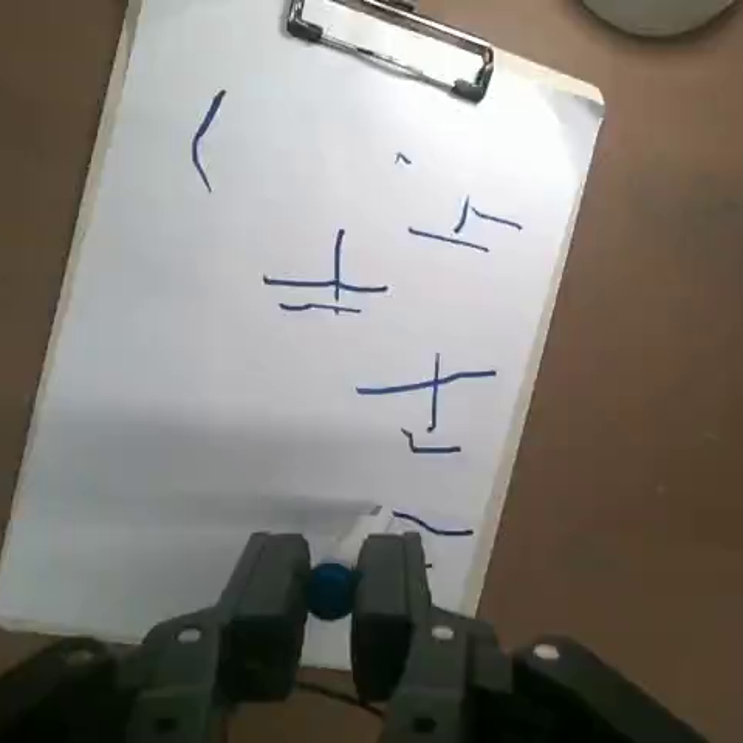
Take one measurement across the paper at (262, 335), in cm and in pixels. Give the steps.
Real span ≈ 22.1 cm
Opposite edges: (63, 289), (530, 398)
Span in pixels = sqrt((530 - 63)^2 + (398 - 289)^2) = 480 px
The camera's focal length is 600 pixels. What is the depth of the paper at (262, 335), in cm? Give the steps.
Distance from the camera = focal length * real span / span in pixels = 600 * 22.1 / 480 = 27.6 cm
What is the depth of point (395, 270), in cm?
28.0
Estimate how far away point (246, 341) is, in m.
0.27
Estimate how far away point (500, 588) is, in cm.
30.7
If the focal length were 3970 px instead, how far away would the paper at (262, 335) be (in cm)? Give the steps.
Distance from the camera = focal length * real span / span in pixels = 3970 * 22.1 / 480 = 182.8 cm
